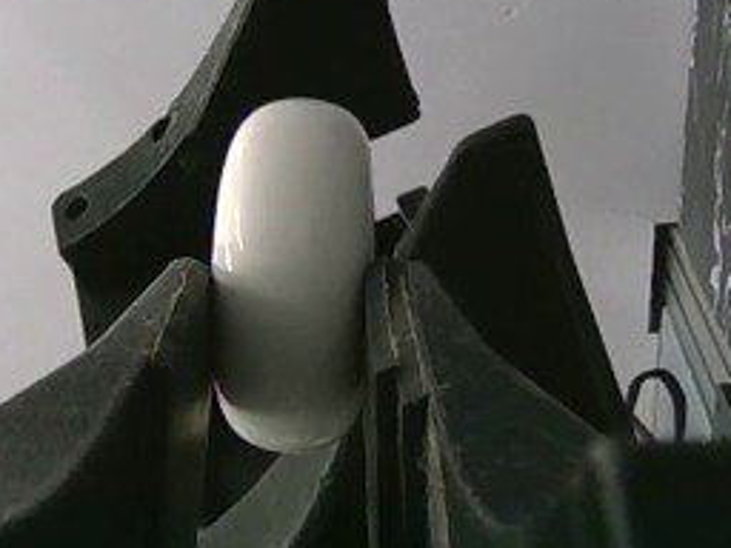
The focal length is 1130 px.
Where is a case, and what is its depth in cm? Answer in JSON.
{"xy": [292, 272], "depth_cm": 13.8}
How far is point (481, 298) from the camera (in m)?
0.188
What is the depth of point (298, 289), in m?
0.138
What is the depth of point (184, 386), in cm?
11.0
